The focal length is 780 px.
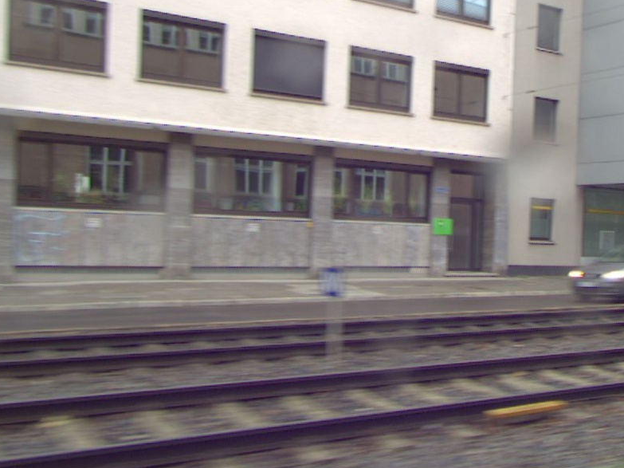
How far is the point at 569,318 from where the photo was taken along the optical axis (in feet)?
44.0

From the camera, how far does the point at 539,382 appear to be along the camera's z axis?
25.7 ft

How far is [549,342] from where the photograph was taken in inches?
402

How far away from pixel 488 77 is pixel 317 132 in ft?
21.7

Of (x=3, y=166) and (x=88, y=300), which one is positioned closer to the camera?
(x=88, y=300)

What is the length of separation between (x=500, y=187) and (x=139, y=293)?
44.0 feet

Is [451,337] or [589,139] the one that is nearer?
[451,337]

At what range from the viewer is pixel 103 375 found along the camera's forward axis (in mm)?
7677

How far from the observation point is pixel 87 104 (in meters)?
19.6

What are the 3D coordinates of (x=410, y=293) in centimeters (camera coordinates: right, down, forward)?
(240, 139, 1889)

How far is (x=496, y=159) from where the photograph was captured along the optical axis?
25264 millimetres

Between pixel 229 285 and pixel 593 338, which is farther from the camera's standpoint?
pixel 229 285

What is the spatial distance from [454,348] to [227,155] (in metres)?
17.0

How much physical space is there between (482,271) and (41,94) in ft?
45.5

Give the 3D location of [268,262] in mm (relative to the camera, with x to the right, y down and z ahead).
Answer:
(-1150, 771, 21944)

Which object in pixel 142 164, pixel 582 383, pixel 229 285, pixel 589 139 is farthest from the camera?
pixel 589 139

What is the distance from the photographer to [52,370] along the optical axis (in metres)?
8.04

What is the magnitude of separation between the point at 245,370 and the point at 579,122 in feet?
71.5

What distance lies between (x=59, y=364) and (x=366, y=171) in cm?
1890

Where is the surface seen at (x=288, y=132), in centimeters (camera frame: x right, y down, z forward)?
(-62, -262, 2141)

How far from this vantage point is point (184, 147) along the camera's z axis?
2051 centimetres

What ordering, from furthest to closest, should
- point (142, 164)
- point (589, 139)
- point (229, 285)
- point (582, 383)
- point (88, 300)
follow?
1. point (589, 139)
2. point (142, 164)
3. point (229, 285)
4. point (88, 300)
5. point (582, 383)

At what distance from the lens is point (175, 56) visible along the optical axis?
67.8 feet
